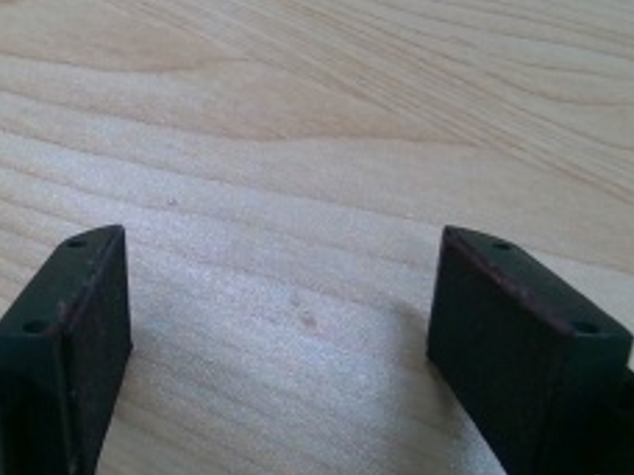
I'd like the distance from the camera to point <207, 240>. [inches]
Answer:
5
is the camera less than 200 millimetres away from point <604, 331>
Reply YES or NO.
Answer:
YES
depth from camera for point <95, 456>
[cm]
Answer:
7
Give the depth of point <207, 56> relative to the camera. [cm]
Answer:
14
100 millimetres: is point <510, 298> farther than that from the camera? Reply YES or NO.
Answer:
NO
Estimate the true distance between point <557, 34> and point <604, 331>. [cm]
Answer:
11
